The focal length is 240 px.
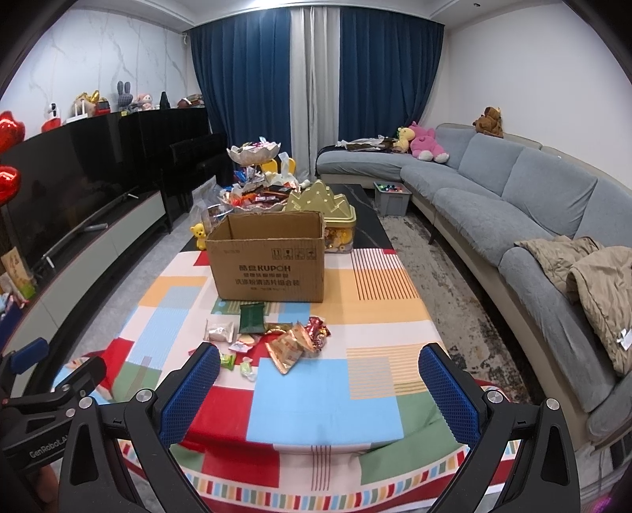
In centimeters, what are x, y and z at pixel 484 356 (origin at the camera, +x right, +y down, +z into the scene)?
(68.4, 34.9, 80.2)

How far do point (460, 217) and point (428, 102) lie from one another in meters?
2.300

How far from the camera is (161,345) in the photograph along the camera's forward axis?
40.9 cm

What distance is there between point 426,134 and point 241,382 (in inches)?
113.74

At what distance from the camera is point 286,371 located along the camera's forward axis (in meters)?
0.377

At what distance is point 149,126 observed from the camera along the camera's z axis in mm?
1383

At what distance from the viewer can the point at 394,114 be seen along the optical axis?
2.348 m

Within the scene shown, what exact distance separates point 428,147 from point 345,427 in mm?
2540

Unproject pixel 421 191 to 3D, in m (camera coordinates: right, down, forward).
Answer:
(0.703, -0.559, 1.512)

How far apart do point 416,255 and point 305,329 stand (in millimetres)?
1191

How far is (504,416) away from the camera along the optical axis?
0.166ft

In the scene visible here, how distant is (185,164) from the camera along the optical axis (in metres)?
1.790

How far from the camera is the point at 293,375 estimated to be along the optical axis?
37.8cm

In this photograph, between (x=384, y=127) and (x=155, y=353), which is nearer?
(x=155, y=353)

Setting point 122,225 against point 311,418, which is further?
point 122,225

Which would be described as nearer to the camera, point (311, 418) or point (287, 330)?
point (311, 418)

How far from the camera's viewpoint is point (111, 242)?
1098 mm
